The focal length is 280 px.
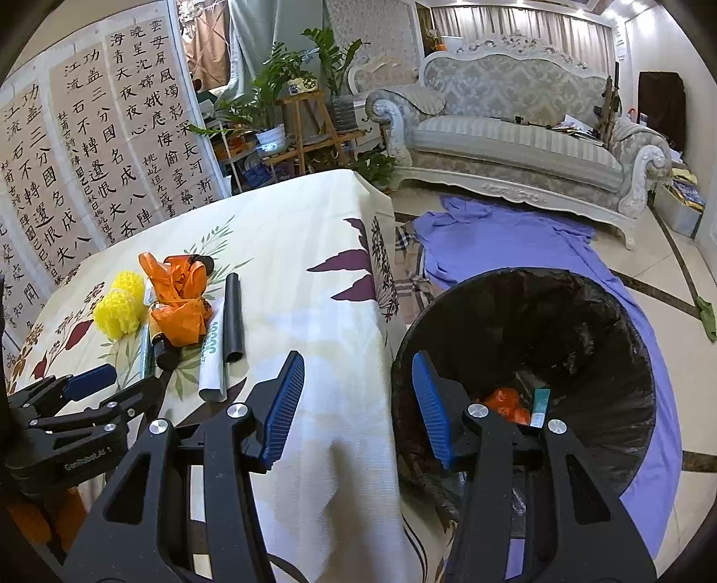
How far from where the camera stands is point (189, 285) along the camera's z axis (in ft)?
0.608

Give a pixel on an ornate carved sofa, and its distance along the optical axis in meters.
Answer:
[515,134], 1.109 meters

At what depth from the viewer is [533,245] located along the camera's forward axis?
1.119m

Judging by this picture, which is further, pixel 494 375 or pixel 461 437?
pixel 494 375

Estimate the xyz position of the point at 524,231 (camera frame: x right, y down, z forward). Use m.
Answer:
(0.839, -0.295, 1.199)

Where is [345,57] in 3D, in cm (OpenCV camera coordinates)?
(-8.0, -133.9, 117.8)

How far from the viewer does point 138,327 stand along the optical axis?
0.209 meters

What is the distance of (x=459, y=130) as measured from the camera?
126.9 centimetres

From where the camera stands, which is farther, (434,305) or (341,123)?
(341,123)

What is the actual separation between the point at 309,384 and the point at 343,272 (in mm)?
94

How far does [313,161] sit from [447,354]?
138.8 centimetres

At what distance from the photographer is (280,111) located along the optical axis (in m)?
1.163

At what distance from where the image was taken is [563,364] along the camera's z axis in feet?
0.882

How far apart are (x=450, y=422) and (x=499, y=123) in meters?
1.638

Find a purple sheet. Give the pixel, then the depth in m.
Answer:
(515,233), 1.200 m

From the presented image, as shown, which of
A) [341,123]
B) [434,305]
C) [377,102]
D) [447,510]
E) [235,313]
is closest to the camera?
[447,510]

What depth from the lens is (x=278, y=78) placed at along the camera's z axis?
3.444 feet

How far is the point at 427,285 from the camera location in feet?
3.472

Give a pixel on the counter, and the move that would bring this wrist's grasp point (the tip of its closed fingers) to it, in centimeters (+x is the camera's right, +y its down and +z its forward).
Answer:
(292, 250), offset (-6.3, -7.2, 12.0)

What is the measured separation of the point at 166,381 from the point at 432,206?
157.6 cm
